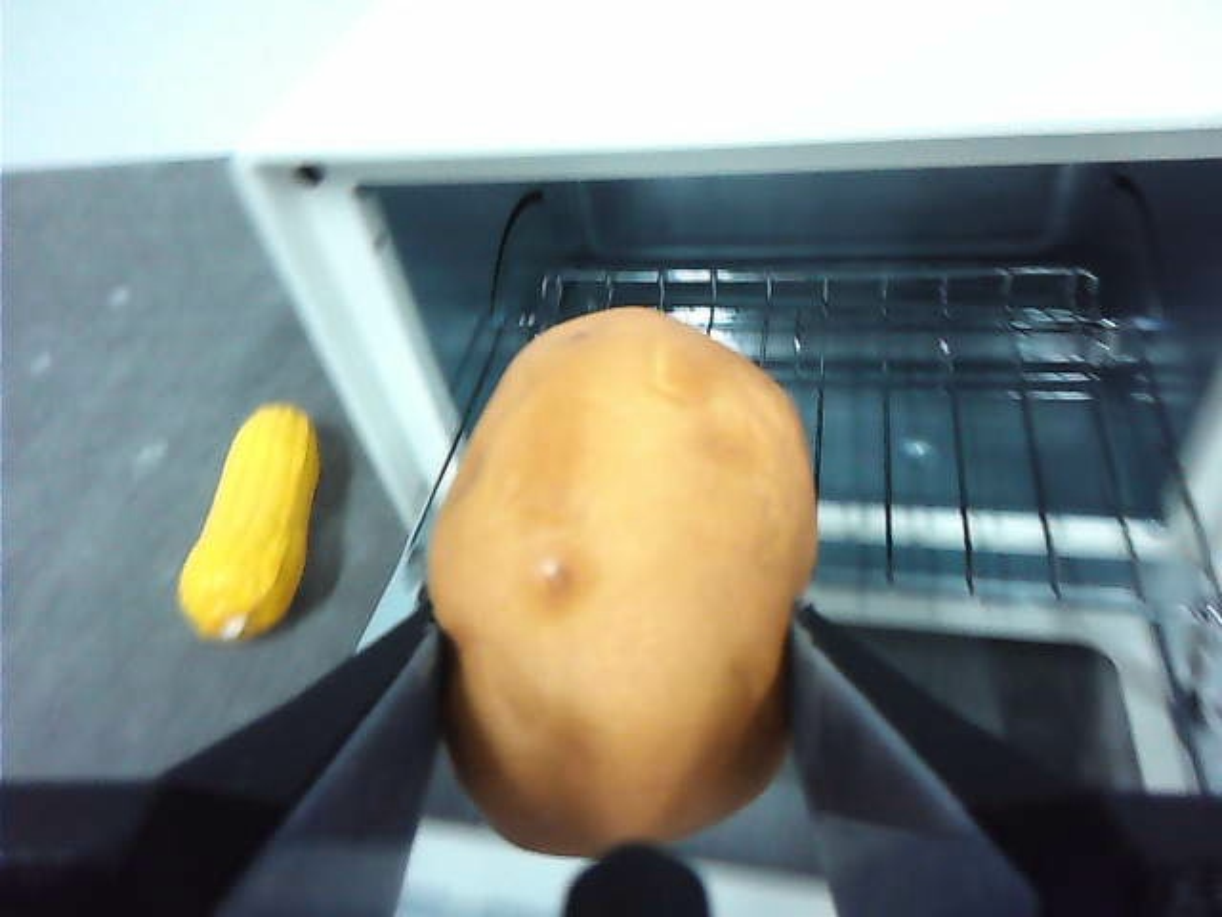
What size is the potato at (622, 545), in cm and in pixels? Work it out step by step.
Physical size: about 7.7 cm
Edge pixels: (576, 852), (658, 314)
Size in pixels = sqrt((658 - 576)^2 + (852 - 314)^2) = 544 px
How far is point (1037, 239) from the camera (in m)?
0.437
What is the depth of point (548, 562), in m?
0.104
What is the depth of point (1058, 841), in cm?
6.5
